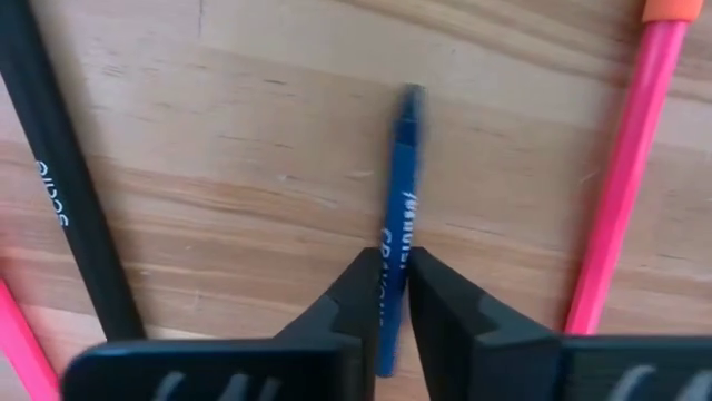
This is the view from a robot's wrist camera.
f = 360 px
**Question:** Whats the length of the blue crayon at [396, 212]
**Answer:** Around 87 millimeters long.

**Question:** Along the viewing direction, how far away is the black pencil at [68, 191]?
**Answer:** I'd say 93 millimeters.

